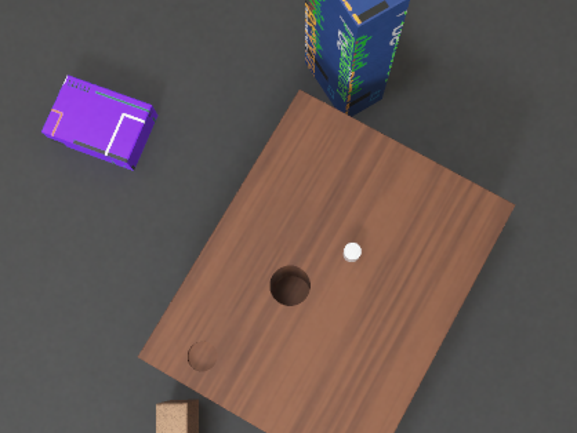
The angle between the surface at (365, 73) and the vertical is 0 deg.
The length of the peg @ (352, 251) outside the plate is 0.9 cm.
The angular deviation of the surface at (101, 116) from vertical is 90 deg.
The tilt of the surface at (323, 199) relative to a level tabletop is 0 deg.
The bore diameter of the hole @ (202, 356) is 1.7 cm.
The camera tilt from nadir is 14 deg.
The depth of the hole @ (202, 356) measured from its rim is 0.3 cm.
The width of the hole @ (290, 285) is 2.4 cm.
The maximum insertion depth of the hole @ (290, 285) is 4.2 cm.
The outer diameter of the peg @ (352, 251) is 1.0 cm.
